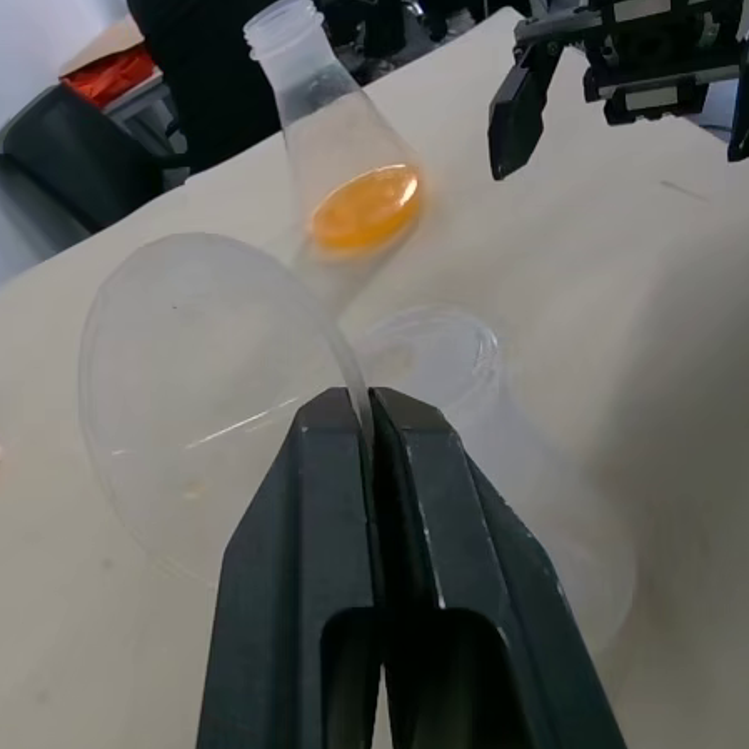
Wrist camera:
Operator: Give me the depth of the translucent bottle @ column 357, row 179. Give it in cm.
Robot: Roughly 49.2 centimetres from the viewpoint.
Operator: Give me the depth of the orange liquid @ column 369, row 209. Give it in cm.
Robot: Roughly 48.3 centimetres from the viewpoint.
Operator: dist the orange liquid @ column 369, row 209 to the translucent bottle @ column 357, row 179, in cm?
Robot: They're about 2.8 centimetres apart.
